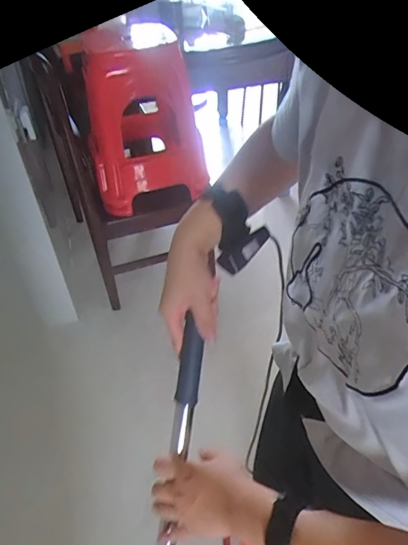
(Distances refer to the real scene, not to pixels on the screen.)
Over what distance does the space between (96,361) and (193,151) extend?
94.7cm

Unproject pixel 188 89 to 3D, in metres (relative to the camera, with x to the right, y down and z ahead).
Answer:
(-0.053, -0.626, 1.463)

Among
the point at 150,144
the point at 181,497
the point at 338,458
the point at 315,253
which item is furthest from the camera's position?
the point at 150,144

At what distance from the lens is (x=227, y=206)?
48.3cm

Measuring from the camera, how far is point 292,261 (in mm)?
342

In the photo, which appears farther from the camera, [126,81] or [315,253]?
[126,81]

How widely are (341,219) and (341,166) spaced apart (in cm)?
3.5

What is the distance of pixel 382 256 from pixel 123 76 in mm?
1434

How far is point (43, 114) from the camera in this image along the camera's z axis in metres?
2.64

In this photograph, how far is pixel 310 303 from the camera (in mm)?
327

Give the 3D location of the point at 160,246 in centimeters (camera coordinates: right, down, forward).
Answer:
(-25.3, -15.2, 250.6)

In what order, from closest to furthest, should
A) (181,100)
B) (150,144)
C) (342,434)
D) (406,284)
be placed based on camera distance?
(406,284), (342,434), (181,100), (150,144)

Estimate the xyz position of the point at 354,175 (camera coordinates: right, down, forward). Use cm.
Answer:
(9.4, -6.0, 26.6)

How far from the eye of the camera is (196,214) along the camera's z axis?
46.2cm

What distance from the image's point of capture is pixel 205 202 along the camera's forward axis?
1.530ft

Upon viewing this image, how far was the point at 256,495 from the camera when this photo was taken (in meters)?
0.41

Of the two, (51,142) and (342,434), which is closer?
(342,434)

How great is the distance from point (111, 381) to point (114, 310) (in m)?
0.30

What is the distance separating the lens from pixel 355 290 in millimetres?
268

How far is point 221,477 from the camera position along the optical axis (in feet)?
1.45

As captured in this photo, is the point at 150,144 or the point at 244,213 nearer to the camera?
the point at 244,213

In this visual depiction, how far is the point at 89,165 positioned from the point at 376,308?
1520 mm

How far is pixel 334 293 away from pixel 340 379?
2.64 inches
